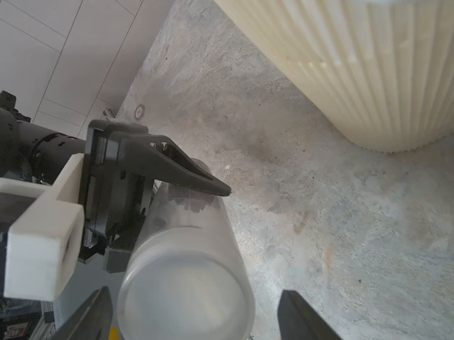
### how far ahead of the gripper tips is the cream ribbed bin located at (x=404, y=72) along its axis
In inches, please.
roughly 2.0 inches

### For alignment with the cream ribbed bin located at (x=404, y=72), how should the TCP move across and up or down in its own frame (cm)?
9.4 centimetres to the right and 7.6 centimetres up

